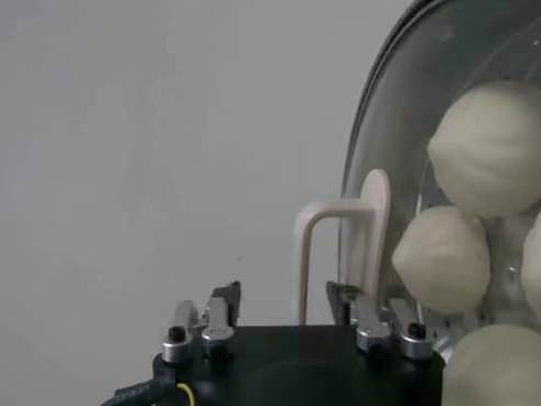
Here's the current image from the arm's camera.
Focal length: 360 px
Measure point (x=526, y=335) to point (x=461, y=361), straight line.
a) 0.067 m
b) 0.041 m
b
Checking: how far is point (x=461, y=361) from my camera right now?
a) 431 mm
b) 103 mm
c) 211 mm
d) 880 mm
c
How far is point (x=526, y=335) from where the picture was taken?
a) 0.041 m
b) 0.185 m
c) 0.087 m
b
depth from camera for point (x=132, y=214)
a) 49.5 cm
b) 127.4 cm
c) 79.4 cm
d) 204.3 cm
a
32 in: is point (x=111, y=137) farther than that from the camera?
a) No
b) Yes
a
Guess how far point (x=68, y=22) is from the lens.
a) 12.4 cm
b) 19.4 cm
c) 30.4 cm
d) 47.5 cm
d
